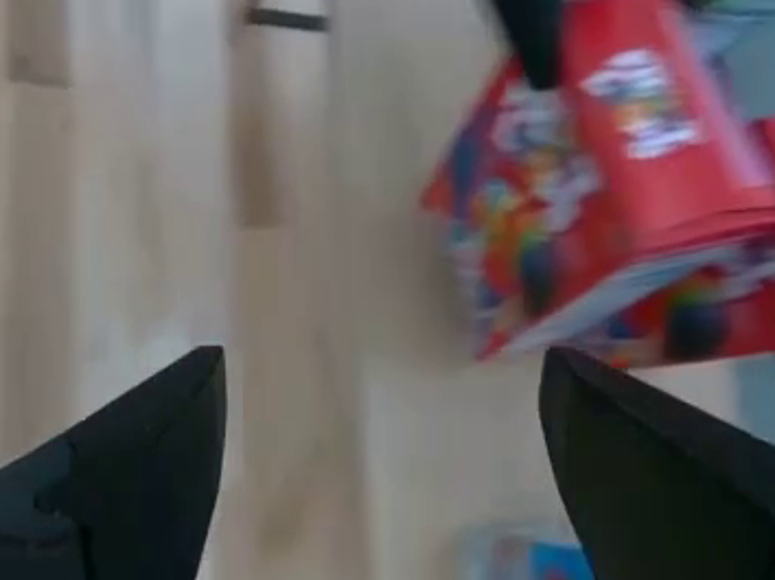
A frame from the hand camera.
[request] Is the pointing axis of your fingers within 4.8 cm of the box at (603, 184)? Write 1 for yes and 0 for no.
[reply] 0
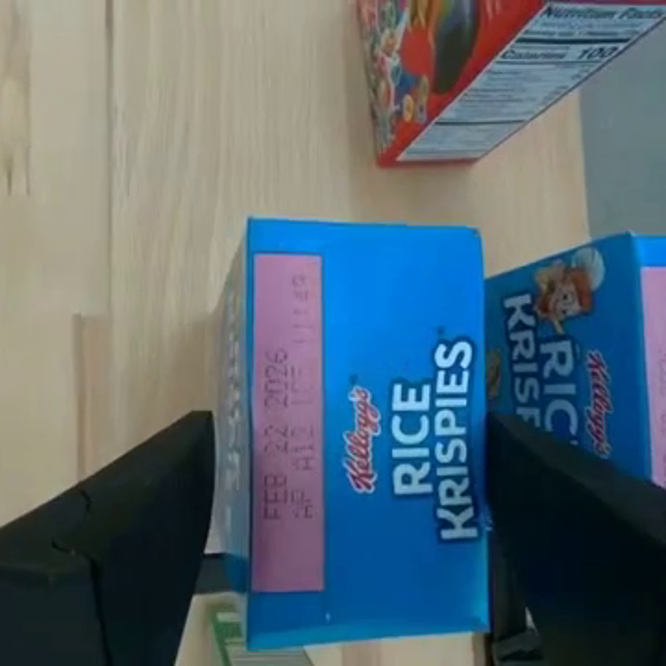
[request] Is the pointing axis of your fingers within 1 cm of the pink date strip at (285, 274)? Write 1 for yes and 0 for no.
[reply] 0
